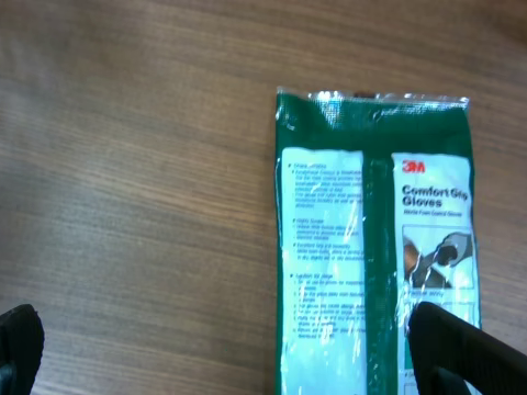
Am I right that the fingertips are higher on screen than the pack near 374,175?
no
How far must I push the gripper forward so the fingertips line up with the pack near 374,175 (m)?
roughly 0.145 metres
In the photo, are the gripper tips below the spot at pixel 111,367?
no
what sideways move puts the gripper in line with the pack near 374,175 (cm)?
right by 9.7 centimetres
